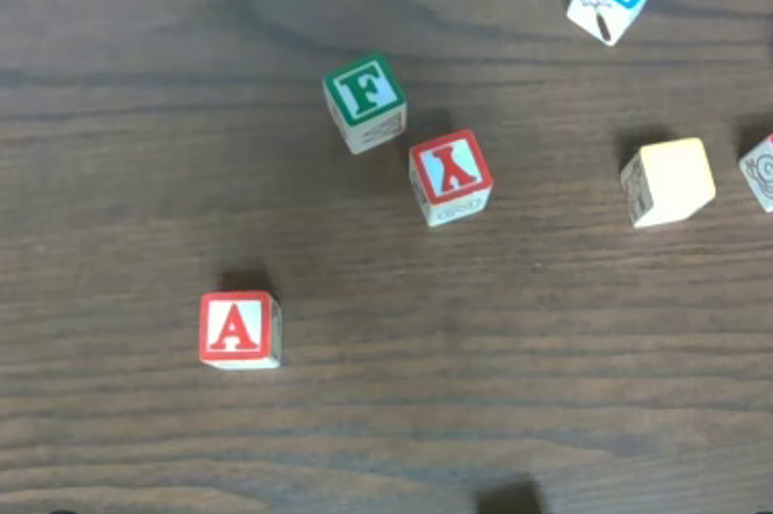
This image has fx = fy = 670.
If the arm on the image's right takes whichever of the two is further right, which does it take, the red-lettered cube near (241, 327) or the green-faced cube near (364, 91)?
Options: the green-faced cube | the red-lettered cube

the green-faced cube

Suppose the red-lettered cube near (241, 327) gets packed so it sits right over the green-faced cube near (364, 91). In the photo, does the red-lettered cube near (241, 327) move left or right?
Options: right | left

right

Sorting by position in the frame with the highest in the image listed first, which of the green-faced cube near (364, 91) or the red-lettered cube near (241, 327) comes first?
Options: the red-lettered cube | the green-faced cube

the green-faced cube

